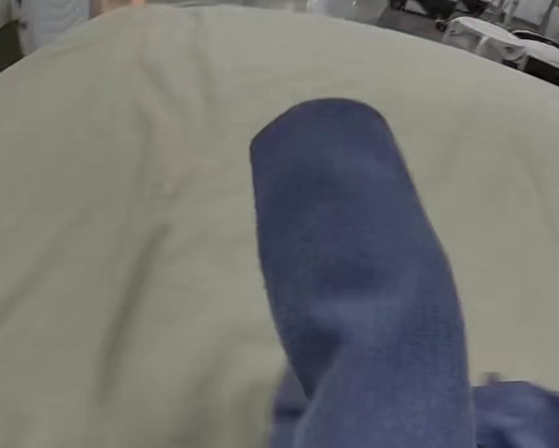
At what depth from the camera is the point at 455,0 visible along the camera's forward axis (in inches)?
117.38

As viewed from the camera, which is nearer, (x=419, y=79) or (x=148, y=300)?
(x=148, y=300)

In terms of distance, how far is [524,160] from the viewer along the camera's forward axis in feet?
1.418

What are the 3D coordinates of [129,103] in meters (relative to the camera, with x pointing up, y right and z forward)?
(0.166, -0.220, 0.492)

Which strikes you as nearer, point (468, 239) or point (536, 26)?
point (468, 239)

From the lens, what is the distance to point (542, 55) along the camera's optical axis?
1.812 m

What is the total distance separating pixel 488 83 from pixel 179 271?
0.719 meters

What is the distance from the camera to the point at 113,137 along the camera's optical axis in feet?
1.406

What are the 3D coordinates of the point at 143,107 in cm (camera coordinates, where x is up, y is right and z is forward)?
(15.5, -19.3, 48.1)

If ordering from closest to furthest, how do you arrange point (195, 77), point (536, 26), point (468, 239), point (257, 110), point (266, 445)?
1. point (266, 445)
2. point (468, 239)
3. point (257, 110)
4. point (195, 77)
5. point (536, 26)

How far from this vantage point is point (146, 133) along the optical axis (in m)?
0.432

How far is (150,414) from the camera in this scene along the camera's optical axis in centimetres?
20.8

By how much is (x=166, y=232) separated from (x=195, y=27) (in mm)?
638

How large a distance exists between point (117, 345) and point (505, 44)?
156.3 cm

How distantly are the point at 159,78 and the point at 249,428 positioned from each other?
1.703 feet

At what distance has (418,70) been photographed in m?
0.646

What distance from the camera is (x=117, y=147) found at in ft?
1.356

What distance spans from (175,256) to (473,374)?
0.803ft

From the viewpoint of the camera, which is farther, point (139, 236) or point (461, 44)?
point (461, 44)

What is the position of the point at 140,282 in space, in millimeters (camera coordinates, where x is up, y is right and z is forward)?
(-41, -110, 278)

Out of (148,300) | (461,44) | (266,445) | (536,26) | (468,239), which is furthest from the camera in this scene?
(536,26)

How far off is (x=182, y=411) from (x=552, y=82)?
268.0cm

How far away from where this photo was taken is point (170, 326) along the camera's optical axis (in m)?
0.252
